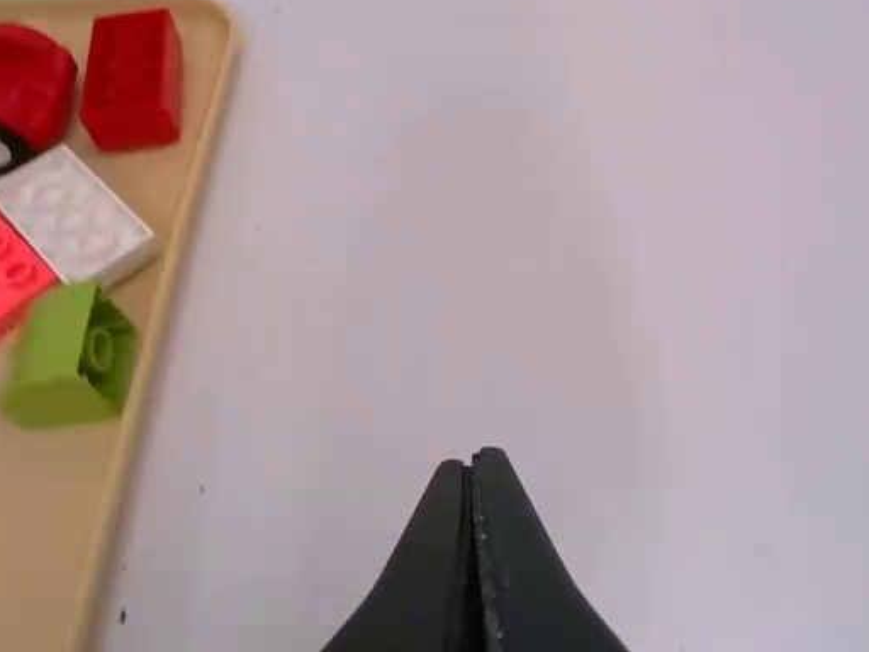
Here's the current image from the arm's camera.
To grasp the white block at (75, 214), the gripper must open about 0.032 meters.
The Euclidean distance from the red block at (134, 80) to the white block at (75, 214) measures 0.056 meters.
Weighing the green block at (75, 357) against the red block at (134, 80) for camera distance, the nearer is the green block.
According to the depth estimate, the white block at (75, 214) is 0.230 meters from the camera.
